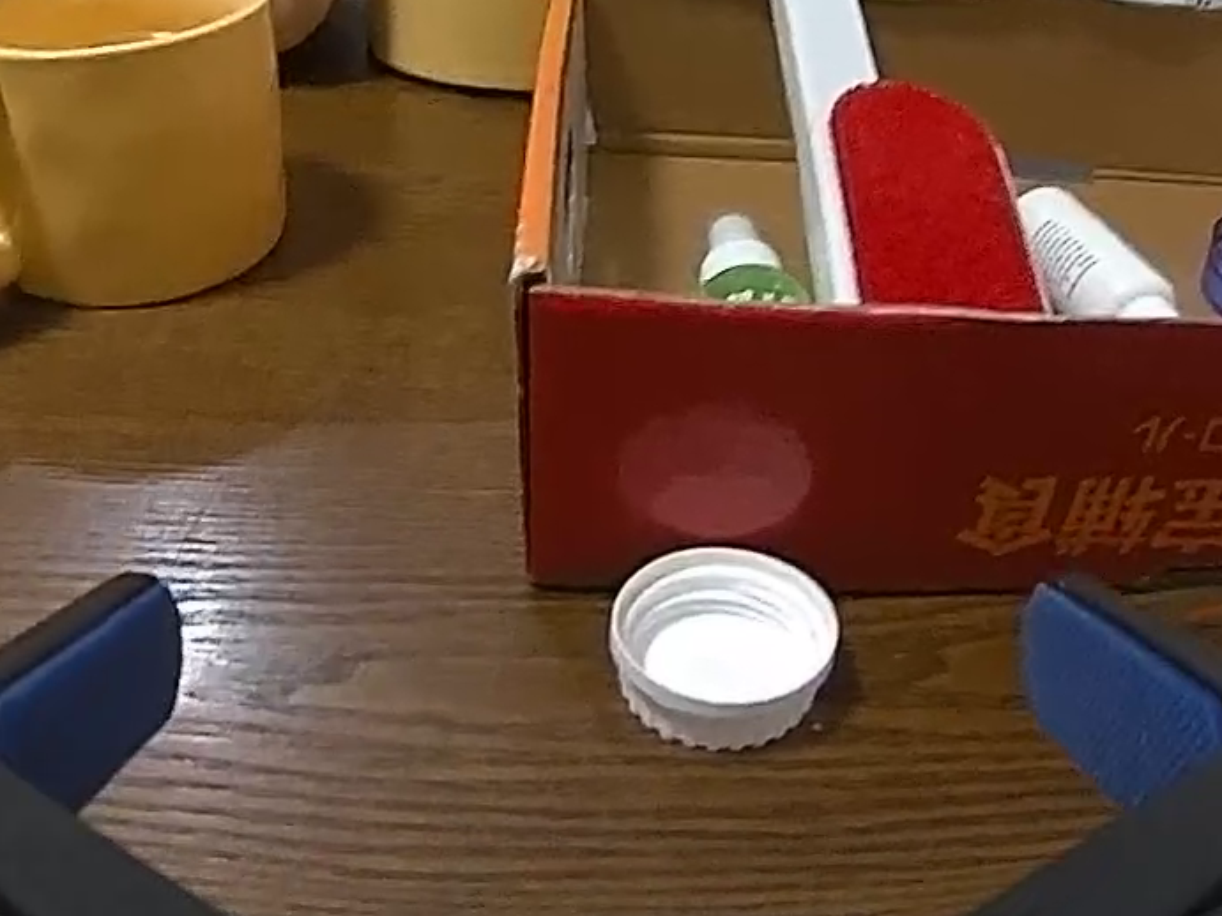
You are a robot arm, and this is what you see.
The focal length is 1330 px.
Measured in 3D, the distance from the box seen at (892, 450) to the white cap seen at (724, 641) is 4.7 centimeters.
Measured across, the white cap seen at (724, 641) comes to 4.1 centimeters.
